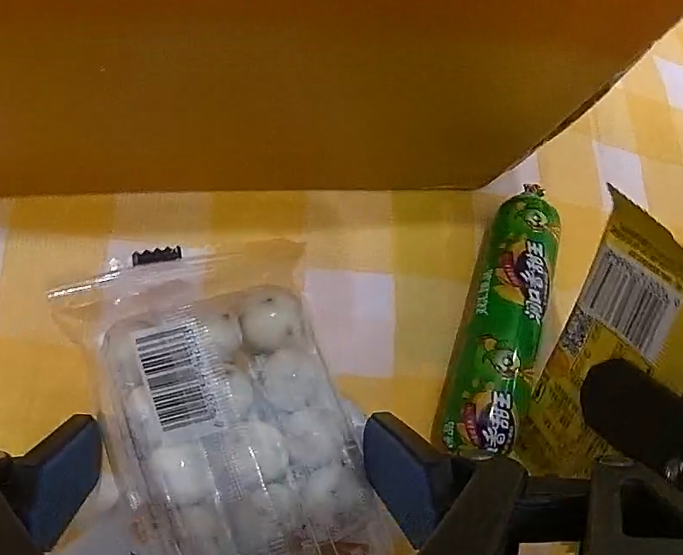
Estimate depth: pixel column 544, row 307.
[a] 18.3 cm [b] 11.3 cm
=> [a] 18.3 cm
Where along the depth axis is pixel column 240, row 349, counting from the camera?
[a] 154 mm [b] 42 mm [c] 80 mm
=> [a] 154 mm
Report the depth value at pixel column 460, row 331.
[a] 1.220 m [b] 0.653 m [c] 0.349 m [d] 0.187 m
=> [d] 0.187 m
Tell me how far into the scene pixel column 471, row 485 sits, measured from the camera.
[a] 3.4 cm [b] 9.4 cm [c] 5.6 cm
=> [b] 9.4 cm
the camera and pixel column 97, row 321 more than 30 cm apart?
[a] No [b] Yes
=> [a] No
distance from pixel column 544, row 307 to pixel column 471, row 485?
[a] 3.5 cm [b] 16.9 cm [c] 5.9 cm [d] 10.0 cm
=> [d] 10.0 cm
